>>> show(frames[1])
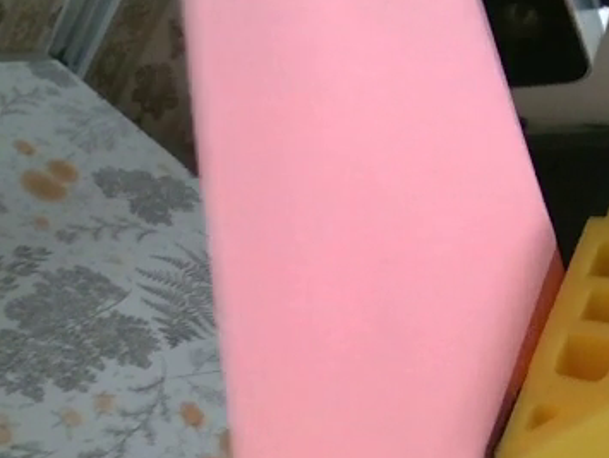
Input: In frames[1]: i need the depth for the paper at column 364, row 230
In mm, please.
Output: ~110 millimetres
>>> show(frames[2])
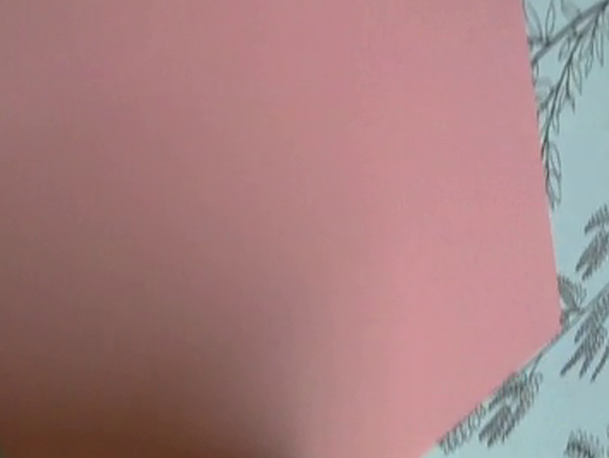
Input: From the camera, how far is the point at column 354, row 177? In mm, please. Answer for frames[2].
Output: ~93 millimetres
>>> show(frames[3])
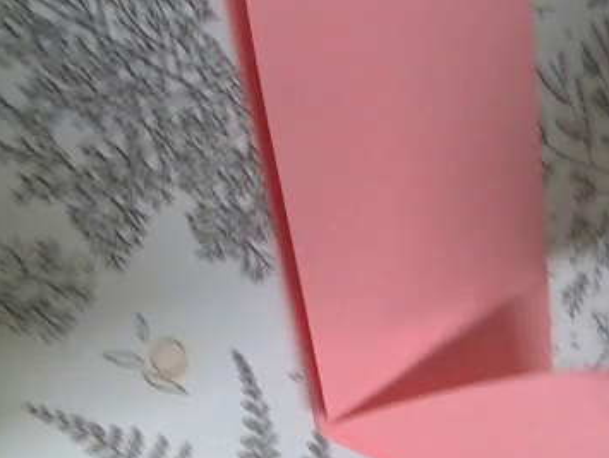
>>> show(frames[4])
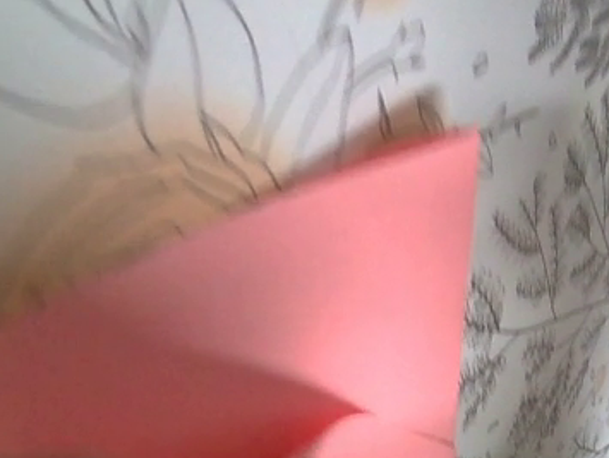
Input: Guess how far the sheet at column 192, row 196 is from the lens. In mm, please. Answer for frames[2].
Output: ~78 millimetres
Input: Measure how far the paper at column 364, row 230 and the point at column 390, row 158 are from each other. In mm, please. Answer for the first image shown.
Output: ~17 millimetres
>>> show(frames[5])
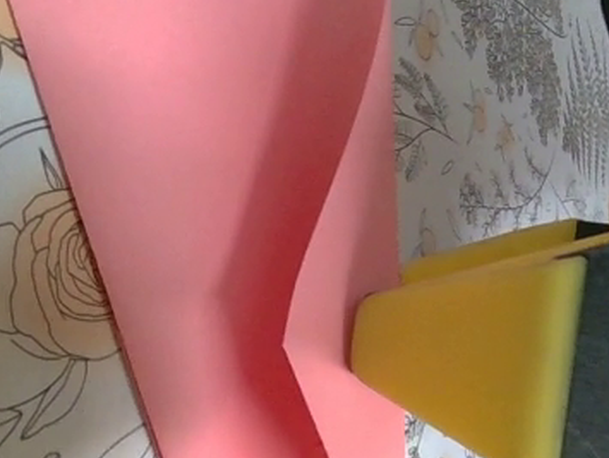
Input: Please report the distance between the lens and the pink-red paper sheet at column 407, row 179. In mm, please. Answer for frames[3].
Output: ~176 millimetres
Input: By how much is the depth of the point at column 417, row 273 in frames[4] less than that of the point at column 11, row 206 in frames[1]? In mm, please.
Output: 443 millimetres
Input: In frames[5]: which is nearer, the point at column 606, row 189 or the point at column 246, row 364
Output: the point at column 246, row 364
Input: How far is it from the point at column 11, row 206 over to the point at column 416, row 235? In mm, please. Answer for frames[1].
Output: ~492 millimetres
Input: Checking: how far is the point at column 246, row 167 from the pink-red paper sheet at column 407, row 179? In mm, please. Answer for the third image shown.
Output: ~51 millimetres
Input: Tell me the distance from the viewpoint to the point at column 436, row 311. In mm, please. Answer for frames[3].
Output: ~184 millimetres
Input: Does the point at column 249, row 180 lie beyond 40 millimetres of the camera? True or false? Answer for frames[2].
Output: true
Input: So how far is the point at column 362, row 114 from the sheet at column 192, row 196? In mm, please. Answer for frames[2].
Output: ~28 millimetres
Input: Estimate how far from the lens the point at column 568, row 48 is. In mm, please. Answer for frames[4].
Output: ~129 millimetres
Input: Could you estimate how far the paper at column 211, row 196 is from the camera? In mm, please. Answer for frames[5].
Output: ~118 millimetres
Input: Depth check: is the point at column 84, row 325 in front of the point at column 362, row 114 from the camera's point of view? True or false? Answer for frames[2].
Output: true
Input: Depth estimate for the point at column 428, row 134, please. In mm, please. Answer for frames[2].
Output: ~102 millimetres
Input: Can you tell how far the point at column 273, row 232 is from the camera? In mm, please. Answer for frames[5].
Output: ~127 millimetres
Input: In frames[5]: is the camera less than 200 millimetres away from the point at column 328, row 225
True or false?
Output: true
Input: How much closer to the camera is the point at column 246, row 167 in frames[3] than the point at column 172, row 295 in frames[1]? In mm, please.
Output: 429 millimetres
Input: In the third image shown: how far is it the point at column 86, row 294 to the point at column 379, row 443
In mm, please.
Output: ~89 millimetres
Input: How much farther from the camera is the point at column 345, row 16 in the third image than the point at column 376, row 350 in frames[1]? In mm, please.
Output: 55 millimetres
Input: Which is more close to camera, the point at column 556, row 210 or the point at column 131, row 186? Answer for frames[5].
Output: the point at column 131, row 186
